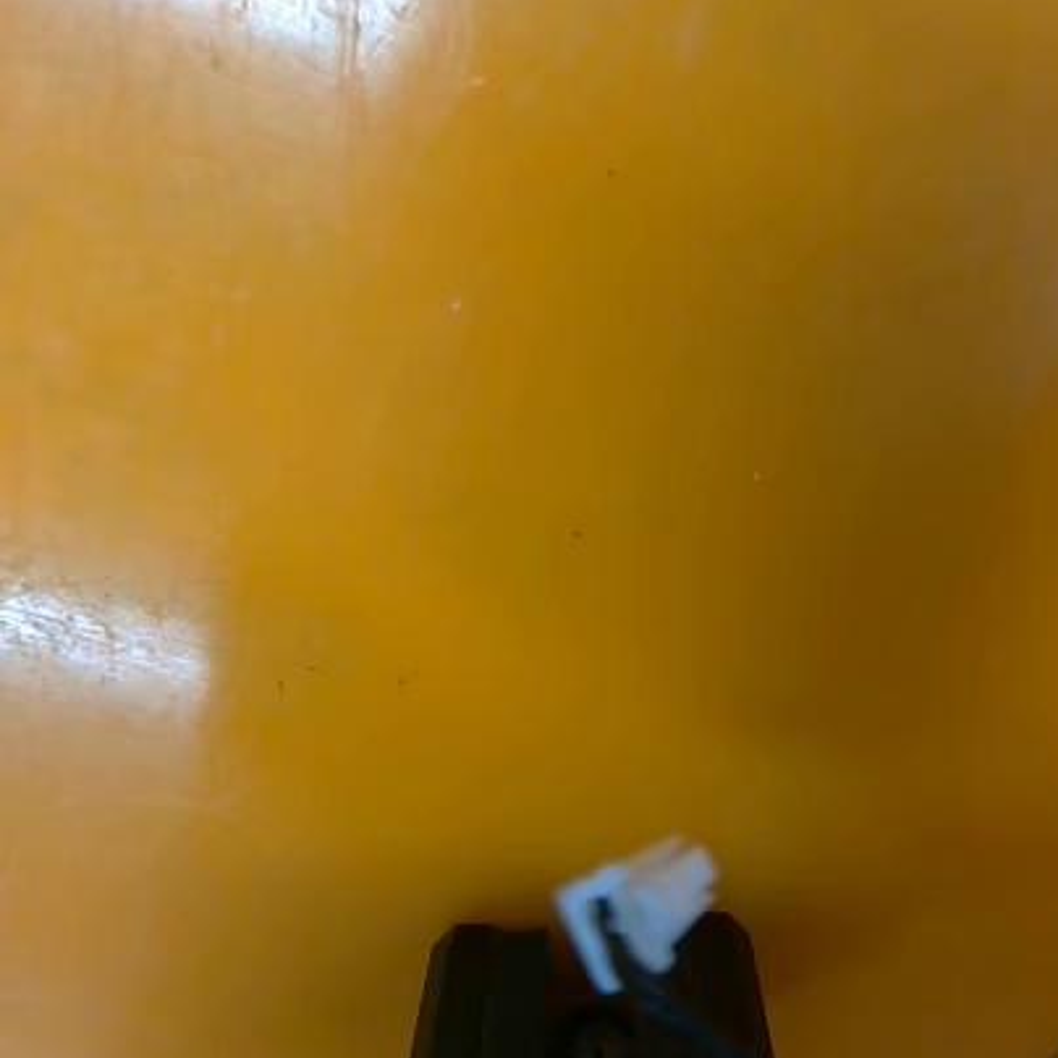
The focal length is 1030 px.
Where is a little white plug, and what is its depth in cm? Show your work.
Location: (640, 896)
Endpoints: (571, 948), (716, 880)
Apparent size = sqrt((716 - 571)^2 + (948 - 880)^2) = 160 px
Physical size: about 1.5 cm
Depth = focal length * physical size / apparent size = 1030 * 1.5 / 160 = 9.7 cm
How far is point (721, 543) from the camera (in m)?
0.086
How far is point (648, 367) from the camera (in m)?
0.080
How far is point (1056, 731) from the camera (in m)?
0.097
